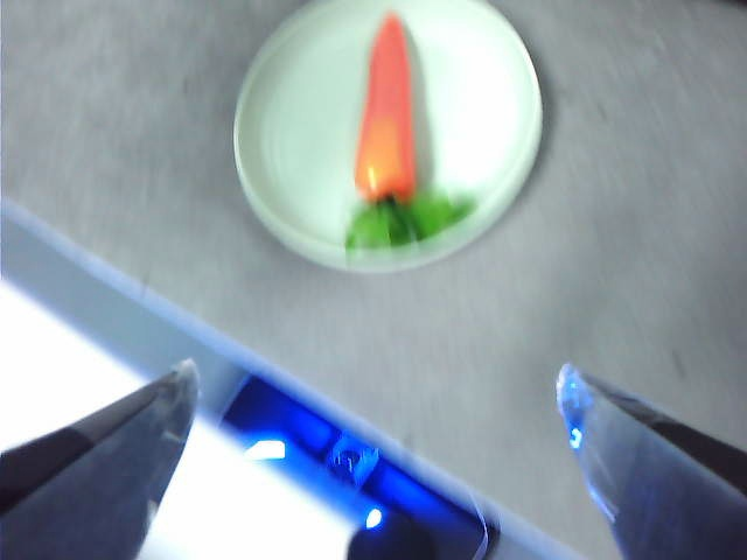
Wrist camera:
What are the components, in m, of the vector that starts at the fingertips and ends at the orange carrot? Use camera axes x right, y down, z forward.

0.002, -0.092, 0.175

